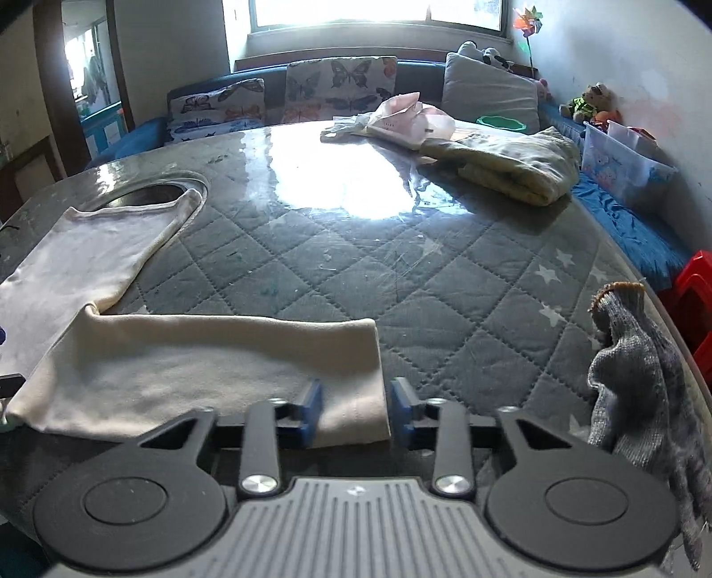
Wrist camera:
<question>ok so point <365, 397> and point <531, 77>, which one is further away from the camera in this shot</question>
<answer>point <531, 77></answer>
<question>ok so point <306, 97> and point <449, 162>, which one is further away from the camera in this shot</question>
<answer>point <306, 97></answer>
<question>ok so point <256, 252> and point <120, 84>, which one is further away from the camera in this shot</question>
<answer>point <120, 84></answer>
<question>Does point <516, 121> sit beyond the 0.9 m mark from the camera?</question>
<answer>yes</answer>
